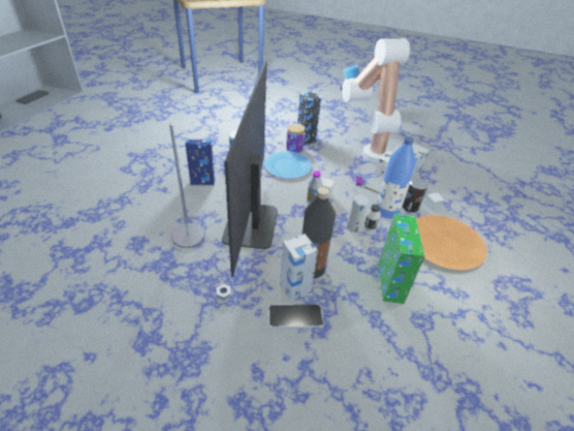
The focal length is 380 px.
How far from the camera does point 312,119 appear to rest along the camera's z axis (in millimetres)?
1691

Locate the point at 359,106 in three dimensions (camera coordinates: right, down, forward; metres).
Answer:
(0.401, -0.597, 2.098)

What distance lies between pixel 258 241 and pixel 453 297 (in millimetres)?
628

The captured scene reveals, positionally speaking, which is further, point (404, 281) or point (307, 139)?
point (307, 139)

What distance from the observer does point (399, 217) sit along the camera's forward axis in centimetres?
109.9

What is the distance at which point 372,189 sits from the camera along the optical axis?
1529 millimetres

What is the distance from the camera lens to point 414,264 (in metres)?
1.015

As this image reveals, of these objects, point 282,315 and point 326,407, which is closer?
point 326,407

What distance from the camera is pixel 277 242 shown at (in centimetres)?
128.8

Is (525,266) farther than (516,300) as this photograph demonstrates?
Yes

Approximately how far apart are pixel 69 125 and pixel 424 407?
1838mm

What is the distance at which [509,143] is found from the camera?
188.6 cm

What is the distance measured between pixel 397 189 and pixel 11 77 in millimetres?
1974

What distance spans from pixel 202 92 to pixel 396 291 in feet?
5.209

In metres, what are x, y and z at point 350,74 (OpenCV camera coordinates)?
(0.306, -0.678, 1.836)

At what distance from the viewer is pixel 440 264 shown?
48.46 inches

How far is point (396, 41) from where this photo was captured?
1.452 meters
